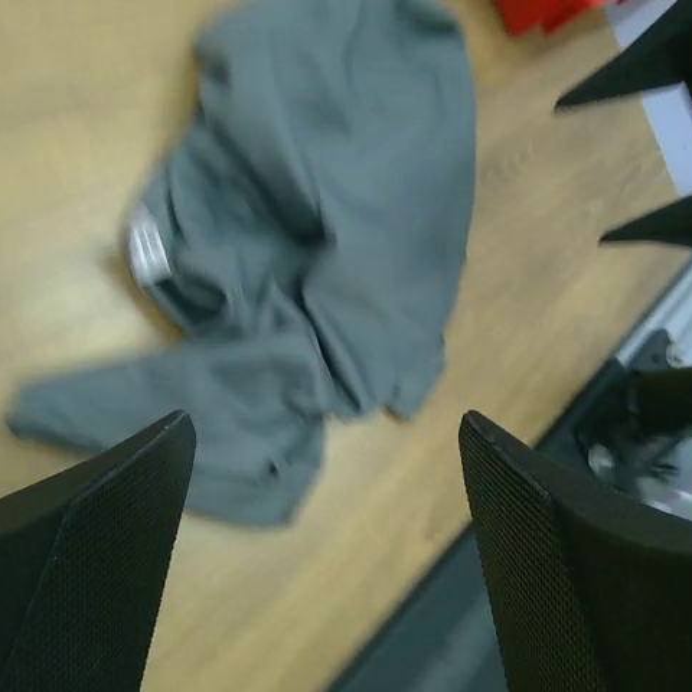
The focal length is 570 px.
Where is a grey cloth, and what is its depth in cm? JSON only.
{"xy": [306, 212], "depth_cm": 27.6}
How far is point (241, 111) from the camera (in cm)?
26.9
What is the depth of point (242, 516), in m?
0.27
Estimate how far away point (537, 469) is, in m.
0.10
